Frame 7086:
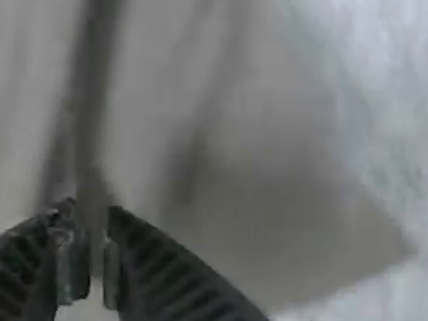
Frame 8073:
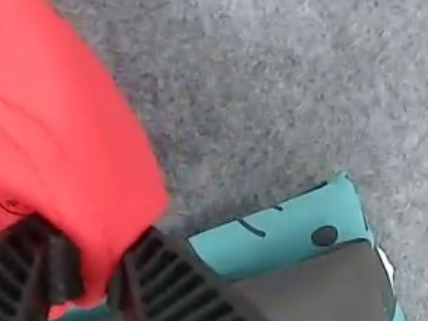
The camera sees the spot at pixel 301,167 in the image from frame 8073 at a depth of 31.2 cm.
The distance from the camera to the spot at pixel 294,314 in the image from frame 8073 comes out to 25.6 cm.
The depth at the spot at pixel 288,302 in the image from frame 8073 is 25.5 cm.
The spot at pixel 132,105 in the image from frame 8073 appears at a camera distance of 27.4 cm.
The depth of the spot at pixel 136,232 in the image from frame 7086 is 12.4 cm.
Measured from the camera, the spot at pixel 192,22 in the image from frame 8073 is 27.7 cm away.
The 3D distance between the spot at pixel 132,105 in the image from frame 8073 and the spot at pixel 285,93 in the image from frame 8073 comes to 7.2 cm.
